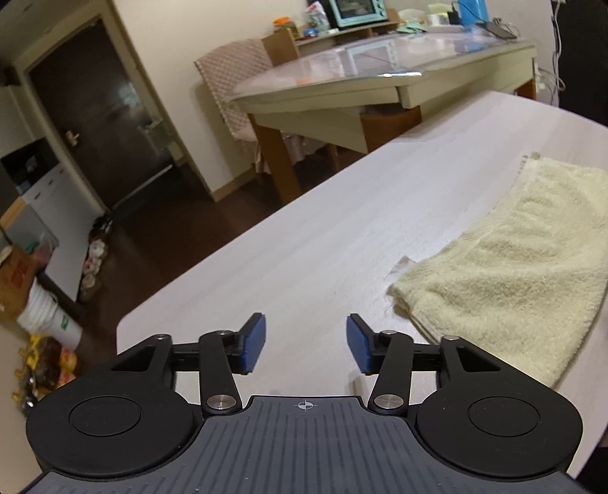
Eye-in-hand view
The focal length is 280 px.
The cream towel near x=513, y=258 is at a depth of 8 in.
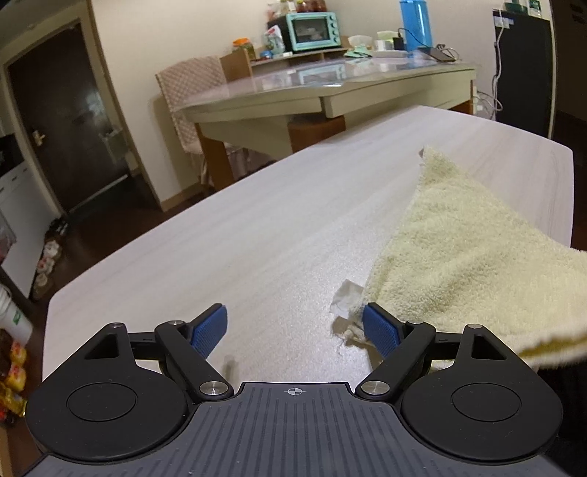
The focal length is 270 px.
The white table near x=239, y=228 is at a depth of 11 in.
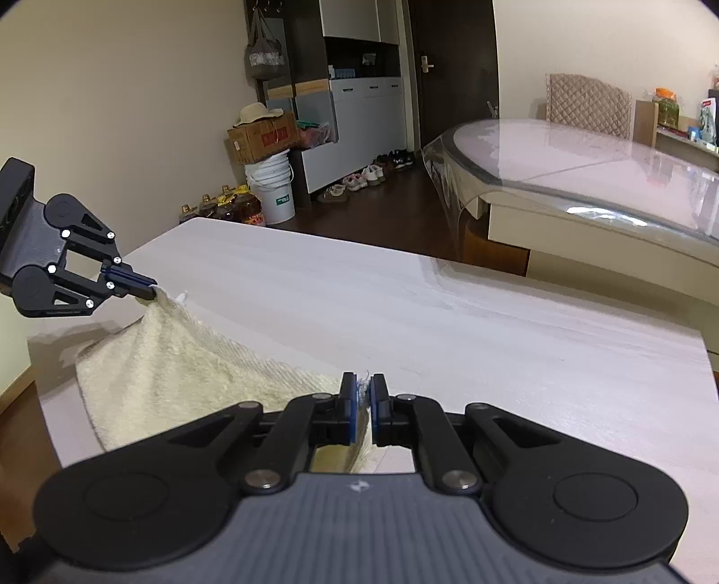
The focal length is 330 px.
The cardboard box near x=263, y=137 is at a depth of 71 in.
